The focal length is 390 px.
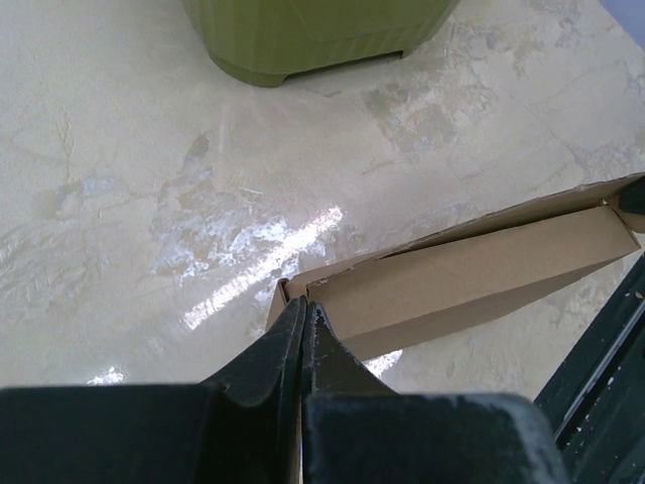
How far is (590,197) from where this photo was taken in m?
0.22

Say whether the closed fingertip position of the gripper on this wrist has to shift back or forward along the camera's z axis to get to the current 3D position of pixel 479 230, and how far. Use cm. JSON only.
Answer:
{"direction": "forward", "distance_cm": 5.8}

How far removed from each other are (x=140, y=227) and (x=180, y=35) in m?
0.17

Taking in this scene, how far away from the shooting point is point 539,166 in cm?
39.4

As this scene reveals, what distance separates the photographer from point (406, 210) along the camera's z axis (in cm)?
34.0

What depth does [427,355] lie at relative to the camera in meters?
0.31

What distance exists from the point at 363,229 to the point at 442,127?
0.14m

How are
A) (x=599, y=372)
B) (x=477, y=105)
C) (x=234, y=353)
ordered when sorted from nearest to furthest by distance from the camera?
1. (x=234, y=353)
2. (x=599, y=372)
3. (x=477, y=105)

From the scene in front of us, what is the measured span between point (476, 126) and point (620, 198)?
0.20 metres

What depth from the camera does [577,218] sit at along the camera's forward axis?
0.694 ft

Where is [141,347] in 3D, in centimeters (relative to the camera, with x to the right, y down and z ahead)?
(-12.4, 6.8, 25.9)

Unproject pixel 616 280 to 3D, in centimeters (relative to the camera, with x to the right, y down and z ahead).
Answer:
(28.0, 3.5, 37.9)

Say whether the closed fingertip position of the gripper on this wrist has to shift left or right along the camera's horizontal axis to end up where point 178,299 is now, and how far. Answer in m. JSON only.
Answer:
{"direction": "left", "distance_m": 0.096}

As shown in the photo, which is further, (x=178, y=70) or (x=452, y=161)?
(x=452, y=161)

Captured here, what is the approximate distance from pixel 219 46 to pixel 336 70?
11.3 cm

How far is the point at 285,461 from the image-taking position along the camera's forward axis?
68 millimetres

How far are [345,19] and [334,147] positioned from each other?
99 millimetres

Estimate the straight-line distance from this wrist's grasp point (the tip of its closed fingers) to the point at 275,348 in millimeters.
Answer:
52

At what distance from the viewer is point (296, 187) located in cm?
32.0

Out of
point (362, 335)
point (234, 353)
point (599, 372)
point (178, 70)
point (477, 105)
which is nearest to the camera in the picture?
point (362, 335)

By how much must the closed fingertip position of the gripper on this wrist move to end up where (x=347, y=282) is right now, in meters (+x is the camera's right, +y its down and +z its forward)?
(0.016, -0.008, 0.022)

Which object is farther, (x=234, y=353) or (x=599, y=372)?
(x=599, y=372)

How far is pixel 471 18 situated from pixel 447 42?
0.05 meters

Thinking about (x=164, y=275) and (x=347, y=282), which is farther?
(x=164, y=275)

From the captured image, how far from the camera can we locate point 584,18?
0.48 m

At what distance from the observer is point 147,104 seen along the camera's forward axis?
30.8 centimetres

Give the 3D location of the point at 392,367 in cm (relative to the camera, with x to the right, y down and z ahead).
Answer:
(4.8, 9.3, 29.8)
